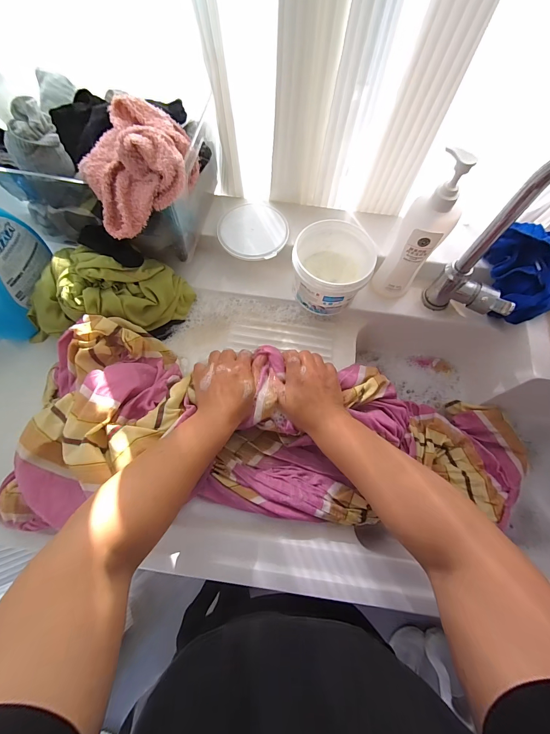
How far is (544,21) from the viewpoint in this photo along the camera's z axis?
17.57 inches

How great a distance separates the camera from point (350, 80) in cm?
39.4

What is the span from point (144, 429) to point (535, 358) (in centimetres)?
59.7

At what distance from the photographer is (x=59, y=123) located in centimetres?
45.8

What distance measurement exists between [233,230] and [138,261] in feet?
0.59

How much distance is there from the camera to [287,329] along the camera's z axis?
0.56m

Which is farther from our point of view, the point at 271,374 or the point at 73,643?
the point at 271,374

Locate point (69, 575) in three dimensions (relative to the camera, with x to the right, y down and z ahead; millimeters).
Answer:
(-157, 159, 231)

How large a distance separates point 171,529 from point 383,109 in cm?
64.0

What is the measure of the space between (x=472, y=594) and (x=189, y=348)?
0.47 meters

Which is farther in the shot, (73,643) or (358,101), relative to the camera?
(358,101)

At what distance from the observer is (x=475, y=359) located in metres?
0.63

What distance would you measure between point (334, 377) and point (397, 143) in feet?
1.17

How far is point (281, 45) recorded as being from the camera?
0.35 m

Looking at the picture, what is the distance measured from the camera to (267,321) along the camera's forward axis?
0.56 meters

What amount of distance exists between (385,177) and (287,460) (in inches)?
19.28

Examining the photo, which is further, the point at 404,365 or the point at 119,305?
the point at 404,365

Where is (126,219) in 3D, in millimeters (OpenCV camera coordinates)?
(-185, -183, 385)

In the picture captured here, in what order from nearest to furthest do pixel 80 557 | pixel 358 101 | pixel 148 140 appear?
pixel 80 557 < pixel 148 140 < pixel 358 101

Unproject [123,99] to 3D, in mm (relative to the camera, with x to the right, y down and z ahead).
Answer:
(-189, -332, 386)

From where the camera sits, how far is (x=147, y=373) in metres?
0.46

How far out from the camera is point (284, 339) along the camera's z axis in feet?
1.82

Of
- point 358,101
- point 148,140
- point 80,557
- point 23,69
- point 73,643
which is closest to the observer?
point 73,643
